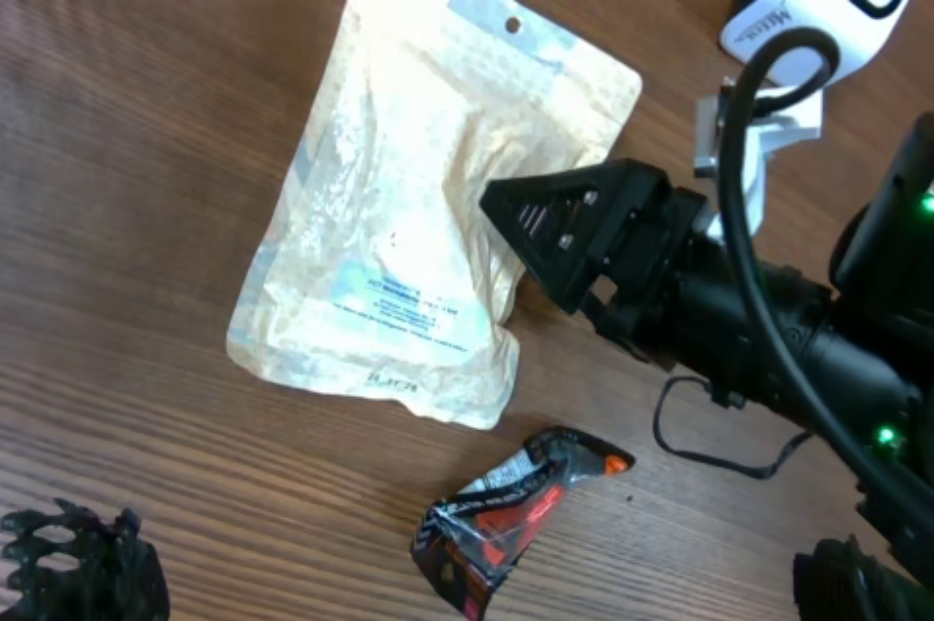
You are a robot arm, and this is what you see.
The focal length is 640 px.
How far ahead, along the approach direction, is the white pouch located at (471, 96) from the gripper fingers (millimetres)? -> 280
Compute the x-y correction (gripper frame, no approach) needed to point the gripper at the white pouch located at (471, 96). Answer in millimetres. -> 9 left; 47 up
